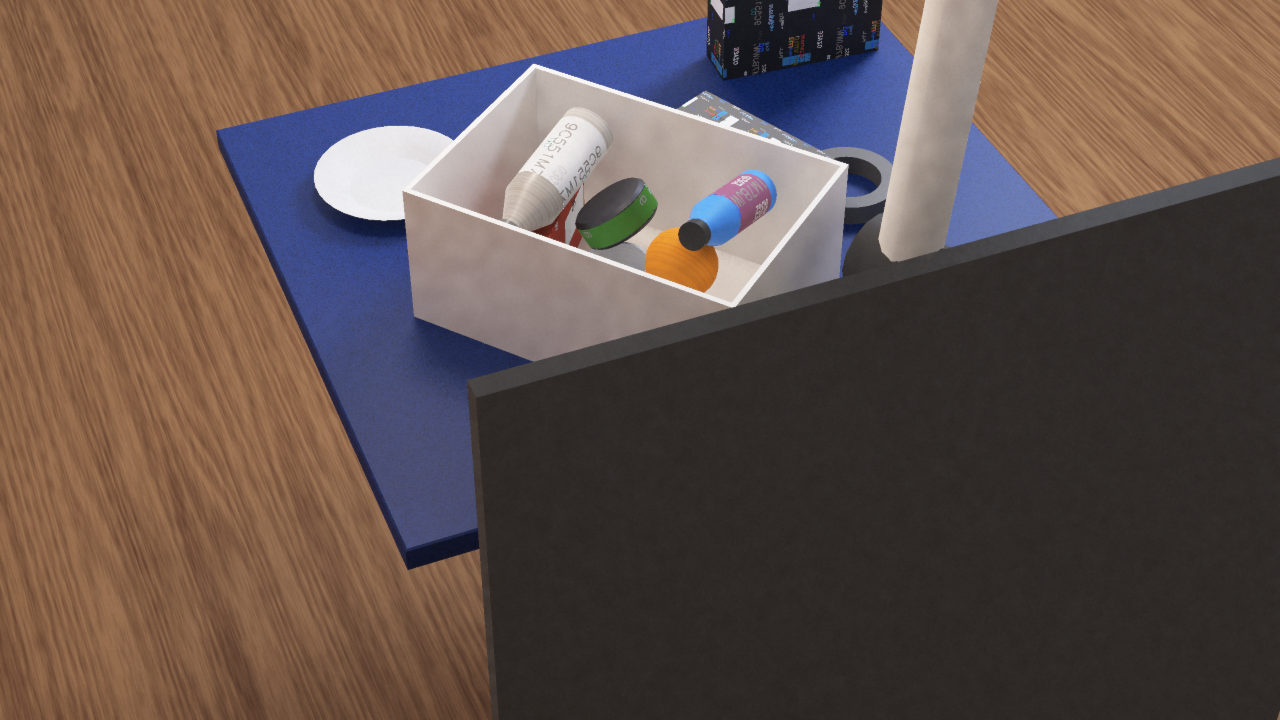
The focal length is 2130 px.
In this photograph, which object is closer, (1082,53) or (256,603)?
(256,603)

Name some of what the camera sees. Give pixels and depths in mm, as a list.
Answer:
- can (616,213): 2177 mm

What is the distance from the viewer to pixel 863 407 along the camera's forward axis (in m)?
1.678

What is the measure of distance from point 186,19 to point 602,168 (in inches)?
78.90

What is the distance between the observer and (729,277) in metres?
2.329

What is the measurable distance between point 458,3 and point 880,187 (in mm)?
1943

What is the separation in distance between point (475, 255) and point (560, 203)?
0.357ft

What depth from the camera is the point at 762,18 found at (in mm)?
2569

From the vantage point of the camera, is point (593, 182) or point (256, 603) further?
point (256, 603)

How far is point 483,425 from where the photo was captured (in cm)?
152.6

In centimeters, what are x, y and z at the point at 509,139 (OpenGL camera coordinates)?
(-14.3, 24.2, -233.5)

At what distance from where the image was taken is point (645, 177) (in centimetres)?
235.2

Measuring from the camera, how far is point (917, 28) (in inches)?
162.05

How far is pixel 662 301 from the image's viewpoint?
2.079m

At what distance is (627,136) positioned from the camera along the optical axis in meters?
2.328

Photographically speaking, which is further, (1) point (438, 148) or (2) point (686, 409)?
(1) point (438, 148)

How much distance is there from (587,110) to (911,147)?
38.6 centimetres

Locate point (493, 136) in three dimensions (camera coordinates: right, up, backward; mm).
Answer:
(-158, 241, -2299)
